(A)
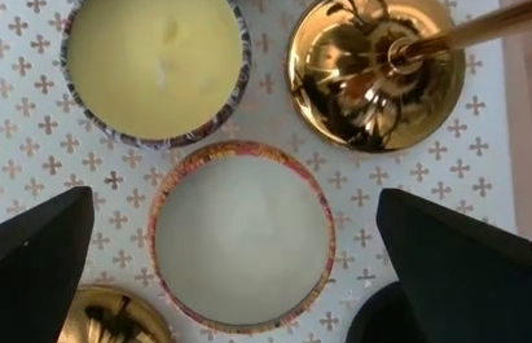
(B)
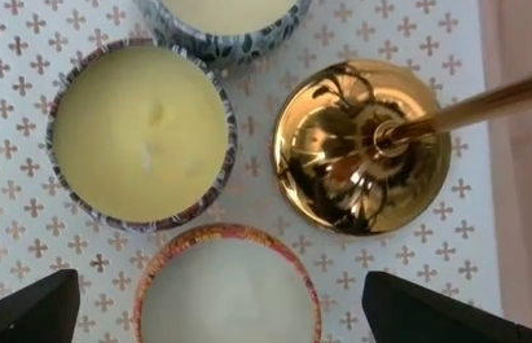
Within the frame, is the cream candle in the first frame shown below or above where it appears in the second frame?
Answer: Above.
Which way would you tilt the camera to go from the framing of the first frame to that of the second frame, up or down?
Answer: Up.
